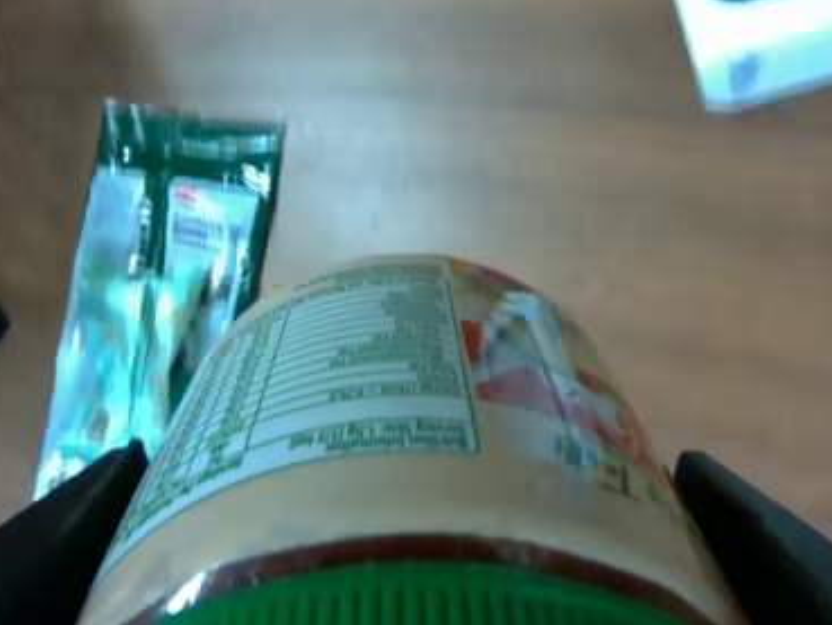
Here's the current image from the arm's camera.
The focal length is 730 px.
fingertips → the green lid located at (x=409, y=594): 4 cm
